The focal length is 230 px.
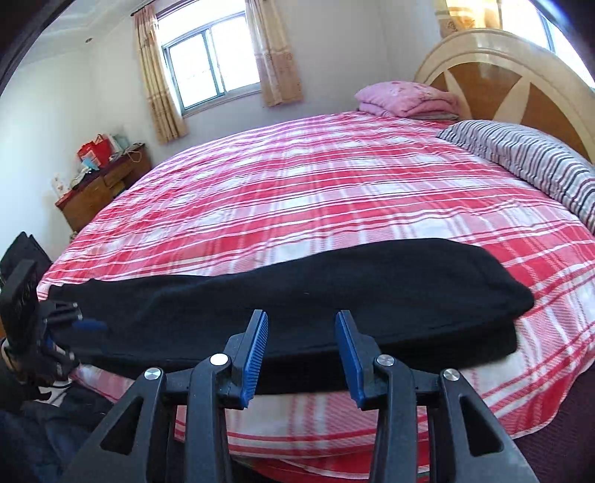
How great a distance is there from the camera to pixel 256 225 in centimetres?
36.7

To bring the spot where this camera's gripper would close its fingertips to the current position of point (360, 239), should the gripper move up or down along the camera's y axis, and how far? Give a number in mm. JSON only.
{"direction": "up", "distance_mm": 53}

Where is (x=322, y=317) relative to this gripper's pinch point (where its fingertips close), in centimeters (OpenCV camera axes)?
(1.7, 1.3, 4.9)

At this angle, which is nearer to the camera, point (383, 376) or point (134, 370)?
point (383, 376)

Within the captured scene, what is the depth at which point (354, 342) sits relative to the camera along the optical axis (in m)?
0.090

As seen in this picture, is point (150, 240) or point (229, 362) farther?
point (150, 240)

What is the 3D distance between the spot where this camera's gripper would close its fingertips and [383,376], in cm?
6.6

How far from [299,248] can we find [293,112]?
215.7 cm

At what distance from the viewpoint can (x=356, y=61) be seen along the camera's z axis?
155.0cm

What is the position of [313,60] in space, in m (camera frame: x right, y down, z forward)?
(0.130, -1.790, 1.590)

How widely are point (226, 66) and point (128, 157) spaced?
1.442m

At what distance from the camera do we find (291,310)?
0.189m

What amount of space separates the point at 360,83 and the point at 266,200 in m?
2.048

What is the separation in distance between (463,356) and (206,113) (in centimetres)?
266.0

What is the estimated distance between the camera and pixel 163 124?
1948mm

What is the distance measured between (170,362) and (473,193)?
0.457m

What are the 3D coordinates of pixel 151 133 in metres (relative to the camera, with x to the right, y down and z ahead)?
(-1.745, -1.435, 2.079)

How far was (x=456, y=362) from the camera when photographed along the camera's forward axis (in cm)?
12.7

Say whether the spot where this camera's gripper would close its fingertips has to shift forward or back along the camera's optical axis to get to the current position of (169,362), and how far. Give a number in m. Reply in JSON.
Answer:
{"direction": "forward", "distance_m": 0.022}

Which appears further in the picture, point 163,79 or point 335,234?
point 163,79

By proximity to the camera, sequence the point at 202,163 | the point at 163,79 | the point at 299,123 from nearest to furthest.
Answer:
the point at 202,163 → the point at 299,123 → the point at 163,79

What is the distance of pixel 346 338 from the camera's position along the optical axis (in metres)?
0.095

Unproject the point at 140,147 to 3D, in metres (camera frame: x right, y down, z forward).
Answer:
(-1.868, -1.251, 2.052)

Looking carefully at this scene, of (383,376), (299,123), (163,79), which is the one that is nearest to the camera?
(383,376)

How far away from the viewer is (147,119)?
1.964 meters

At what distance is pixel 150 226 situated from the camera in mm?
495

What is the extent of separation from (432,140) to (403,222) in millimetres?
538
